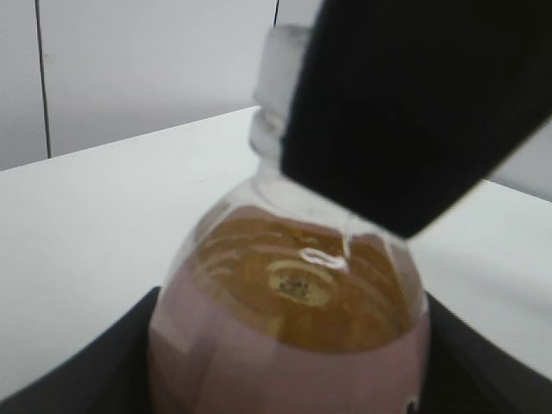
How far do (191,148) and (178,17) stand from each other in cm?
21.2

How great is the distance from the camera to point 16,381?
0.789 ft

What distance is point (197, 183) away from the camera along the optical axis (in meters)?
0.491

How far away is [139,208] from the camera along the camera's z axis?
1.389 feet

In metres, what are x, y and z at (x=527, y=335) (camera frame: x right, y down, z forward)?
(0.205, 0.117, 0.349)

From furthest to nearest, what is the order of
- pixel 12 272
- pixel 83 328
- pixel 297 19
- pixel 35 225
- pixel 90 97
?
pixel 297 19 → pixel 90 97 → pixel 35 225 → pixel 12 272 → pixel 83 328

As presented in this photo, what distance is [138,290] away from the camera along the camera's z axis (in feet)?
1.055

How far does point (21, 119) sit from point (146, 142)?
14.6cm

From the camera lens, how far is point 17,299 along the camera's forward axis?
0.964ft

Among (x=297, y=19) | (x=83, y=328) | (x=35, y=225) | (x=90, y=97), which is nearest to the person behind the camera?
(x=83, y=328)

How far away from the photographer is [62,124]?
56.4 cm

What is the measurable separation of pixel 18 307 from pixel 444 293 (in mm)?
337

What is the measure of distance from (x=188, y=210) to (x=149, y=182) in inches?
2.78

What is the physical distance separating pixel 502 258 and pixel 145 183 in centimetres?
39.3

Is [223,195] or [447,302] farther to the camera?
[223,195]

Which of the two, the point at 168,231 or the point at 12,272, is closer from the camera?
the point at 12,272

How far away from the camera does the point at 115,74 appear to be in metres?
0.597

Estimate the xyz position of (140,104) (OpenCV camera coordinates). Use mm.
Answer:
(-206, -134, 647)

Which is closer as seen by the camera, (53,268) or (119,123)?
(53,268)

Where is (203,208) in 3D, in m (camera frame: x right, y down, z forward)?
(-0.076, 0.016, 0.445)

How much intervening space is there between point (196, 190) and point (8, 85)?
0.253m

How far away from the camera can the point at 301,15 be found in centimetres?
74.5

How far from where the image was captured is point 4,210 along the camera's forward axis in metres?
0.381
